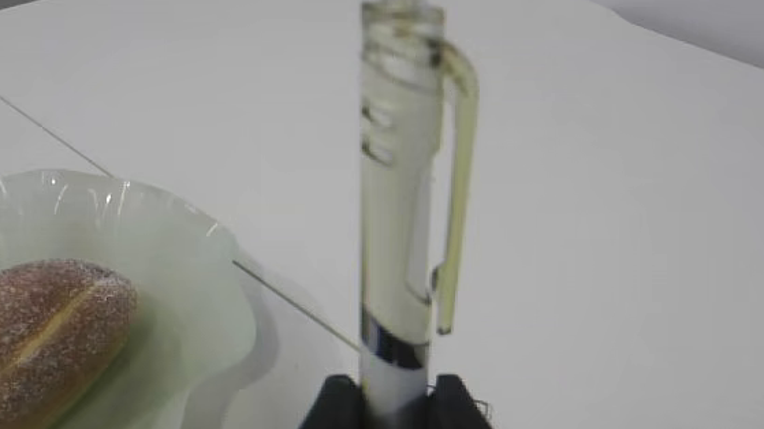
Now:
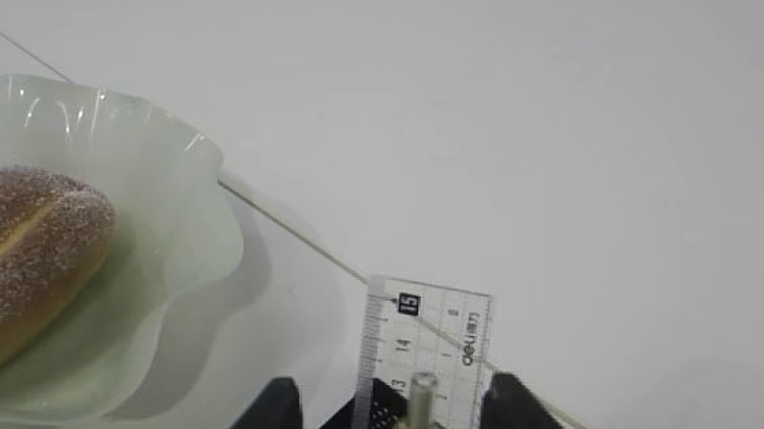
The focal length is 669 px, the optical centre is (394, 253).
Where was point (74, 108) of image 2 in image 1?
[102, 194]
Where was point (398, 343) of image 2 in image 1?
moved
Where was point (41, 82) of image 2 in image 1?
[73, 174]
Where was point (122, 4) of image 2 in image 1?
[140, 85]
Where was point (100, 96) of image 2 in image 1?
[126, 184]
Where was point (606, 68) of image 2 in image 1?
[591, 142]
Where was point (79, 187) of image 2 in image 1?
[107, 274]
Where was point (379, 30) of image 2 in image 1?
hidden
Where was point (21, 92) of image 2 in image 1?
[52, 181]
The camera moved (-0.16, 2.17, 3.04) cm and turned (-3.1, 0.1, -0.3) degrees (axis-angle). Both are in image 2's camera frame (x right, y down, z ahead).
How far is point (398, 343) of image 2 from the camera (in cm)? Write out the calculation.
In image 1: it moved, so can't triangulate
Depth by eye ~ 15.9 cm
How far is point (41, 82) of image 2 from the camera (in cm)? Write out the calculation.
In image 1: (73, 174)
Lens distortion: small
Without the rotation = (73, 174) rotated by (3.1, -0.1, 0.3) degrees = (70, 135)
Parallax in y = 135 - 82 = 53 px
Pixels from centre = 135 - 253 = -118 px
Depth = (focal length * move down - pixels from centre * move ahead) / parallax = (669 * 2.17 - (-118) * 3.04) / 53 = (1451.73 - (-358.72)) / 53 = 1810.45 / 53 = 34.2 cm
